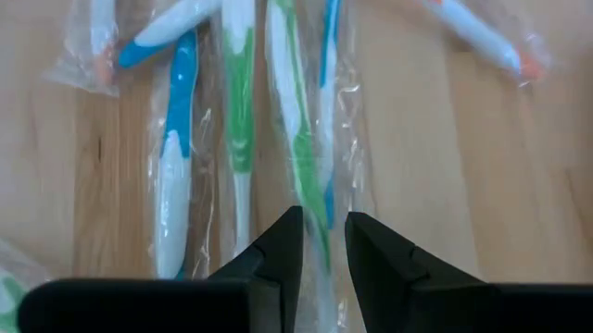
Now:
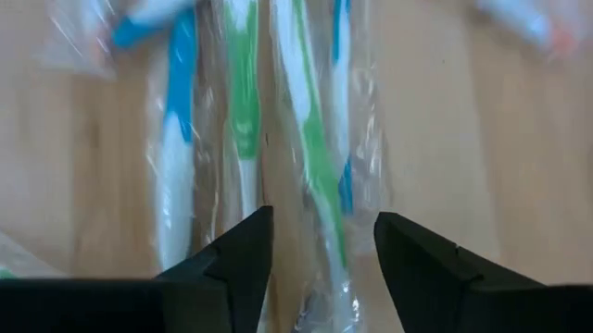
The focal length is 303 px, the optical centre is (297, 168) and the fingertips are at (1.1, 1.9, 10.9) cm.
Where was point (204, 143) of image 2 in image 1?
[201, 158]
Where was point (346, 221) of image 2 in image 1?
[331, 231]
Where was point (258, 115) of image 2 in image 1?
[252, 133]
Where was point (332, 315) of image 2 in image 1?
[317, 318]
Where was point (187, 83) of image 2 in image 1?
[187, 102]
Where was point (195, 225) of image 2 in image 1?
[190, 234]
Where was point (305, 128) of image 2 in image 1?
[296, 145]
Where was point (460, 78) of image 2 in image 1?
[440, 99]
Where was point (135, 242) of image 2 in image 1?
[133, 250]
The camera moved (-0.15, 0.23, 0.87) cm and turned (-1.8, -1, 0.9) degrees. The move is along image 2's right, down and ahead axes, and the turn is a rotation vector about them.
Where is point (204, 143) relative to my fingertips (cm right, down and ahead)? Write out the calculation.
Match in image 1: (201, 158)
Lens distortion: small
With the camera's turn undone = (201, 158) rotated by (1.8, 1, -0.9) degrees = (206, 150)
Shift in y = 150 − 143 = 7 px, too small to triangulate
Depth by eye ≈ 12.3 cm
Right of the camera = (x − centre x) × depth ÷ focal length = (204 − 297) × 12.3 ÷ 303 = -3.8 cm
Down from the camera = (y − centre y) × depth ÷ focal length = (143 − 168) × 12.3 ÷ 303 = -1.0 cm
Offset = (right, down, depth) − fingertips = (-3.8, -1.0, 12.3) − (1.1, 1.9, 10.9) = (-4.9, -2.9, 1.4) cm
Would closing now pinch that exact spot? no
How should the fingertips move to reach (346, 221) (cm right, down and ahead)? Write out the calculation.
Match in image 1: (331, 231)
Lens distortion: small
With the camera's turn undone = (331, 231) rotated by (1.8, 1, -0.9) degrees = (337, 221)
Shift in x = 337 − 346 = -9 px, too small to triangulate
Depth by eye ≈ 12.3 cm
Right of the camera = (x − centre x) × depth ÷ focal length = (346 − 297) × 12.3 ÷ 303 = 2.0 cm
Down from the camera = (y − centre y) × depth ÷ focal length = (221 − 168) × 12.3 ÷ 303 = 2.2 cm
Offset = (right, down, depth) − fingertips = (2.0, 2.2, 12.3) − (1.1, 1.9, 10.9) = (0.9, 0.3, 1.4) cm
Would closing now pinch that exact spot? maybe
